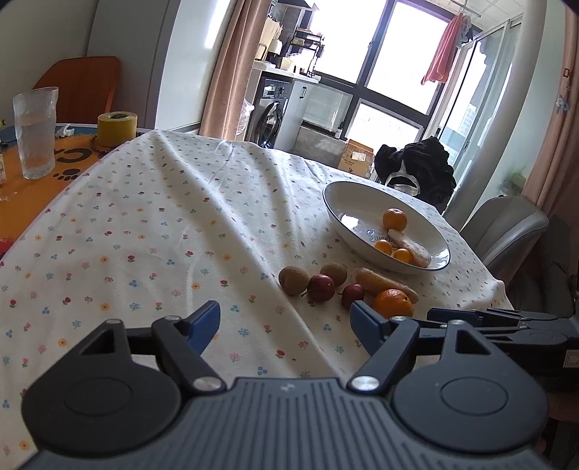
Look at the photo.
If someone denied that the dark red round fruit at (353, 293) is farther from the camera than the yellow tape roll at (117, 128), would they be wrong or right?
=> Right.
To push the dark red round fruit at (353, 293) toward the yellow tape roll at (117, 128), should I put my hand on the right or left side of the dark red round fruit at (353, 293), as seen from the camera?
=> Right.
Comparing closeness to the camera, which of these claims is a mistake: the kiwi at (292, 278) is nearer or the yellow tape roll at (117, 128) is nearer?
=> The yellow tape roll is nearer.
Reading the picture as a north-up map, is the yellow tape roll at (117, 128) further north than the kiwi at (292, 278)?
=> Yes.
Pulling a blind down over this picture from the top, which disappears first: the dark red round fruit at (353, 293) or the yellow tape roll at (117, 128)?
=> The yellow tape roll.
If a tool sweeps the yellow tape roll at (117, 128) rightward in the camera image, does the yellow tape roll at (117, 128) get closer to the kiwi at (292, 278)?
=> Yes.
